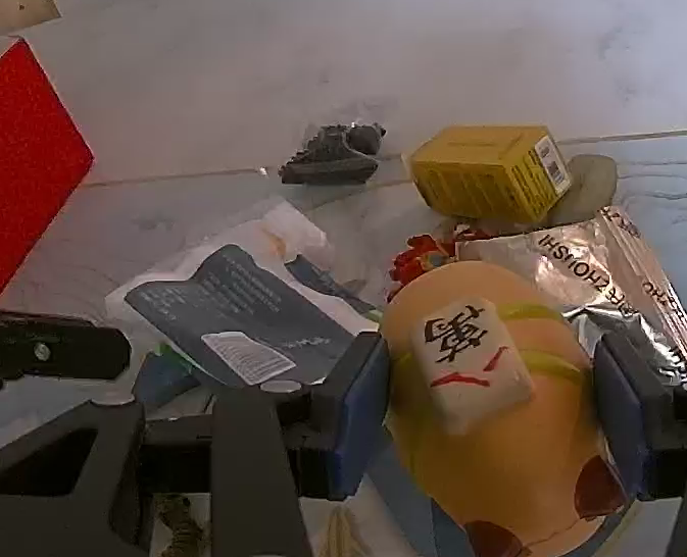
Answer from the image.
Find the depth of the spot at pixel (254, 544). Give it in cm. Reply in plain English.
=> Measured from the camera, the spot at pixel (254, 544) is 6.8cm away.
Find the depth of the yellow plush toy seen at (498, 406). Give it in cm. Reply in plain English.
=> Measured from the camera, the yellow plush toy seen at (498, 406) is 12.4cm away.
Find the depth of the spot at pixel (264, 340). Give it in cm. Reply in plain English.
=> Measured from the camera, the spot at pixel (264, 340) is 28.4cm away.
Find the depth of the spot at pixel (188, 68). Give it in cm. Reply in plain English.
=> Measured from the camera, the spot at pixel (188, 68) is 59.7cm away.
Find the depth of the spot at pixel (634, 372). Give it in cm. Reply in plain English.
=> Measured from the camera, the spot at pixel (634, 372) is 10.9cm away.
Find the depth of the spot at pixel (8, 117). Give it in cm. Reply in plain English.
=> Measured from the camera, the spot at pixel (8, 117) is 46.7cm away.
